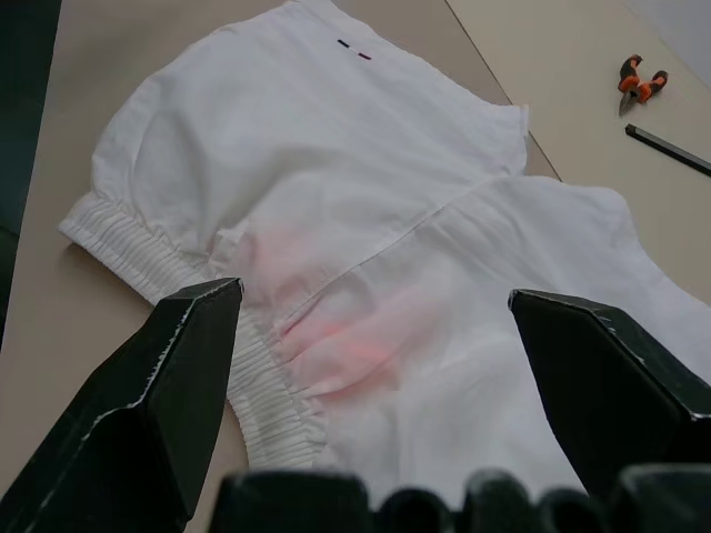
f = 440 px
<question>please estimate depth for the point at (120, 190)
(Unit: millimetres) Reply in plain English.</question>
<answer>Measured from the camera, the point at (120, 190) is 236 millimetres away.</answer>
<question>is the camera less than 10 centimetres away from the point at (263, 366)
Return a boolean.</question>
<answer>False</answer>
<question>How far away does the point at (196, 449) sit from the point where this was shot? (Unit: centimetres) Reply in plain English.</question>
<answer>The camera is separated from the point at (196, 449) by 7 centimetres.</answer>
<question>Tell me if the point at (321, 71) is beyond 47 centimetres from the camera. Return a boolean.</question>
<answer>False</answer>
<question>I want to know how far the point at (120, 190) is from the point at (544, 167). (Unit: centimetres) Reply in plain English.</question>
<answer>Measured in 3D, the distance from the point at (120, 190) to the point at (544, 167) is 32 centimetres.</answer>
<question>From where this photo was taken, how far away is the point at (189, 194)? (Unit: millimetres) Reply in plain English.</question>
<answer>Measured from the camera, the point at (189, 194) is 245 millimetres away.</answer>
